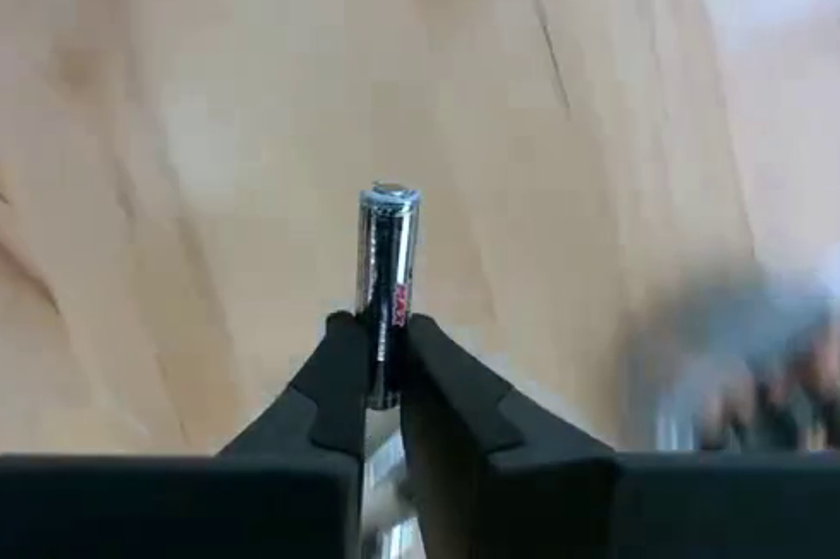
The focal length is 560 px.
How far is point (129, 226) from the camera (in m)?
0.18
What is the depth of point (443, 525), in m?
0.07
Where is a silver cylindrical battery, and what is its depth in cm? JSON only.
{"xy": [389, 272], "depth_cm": 9.7}
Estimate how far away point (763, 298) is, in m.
0.19
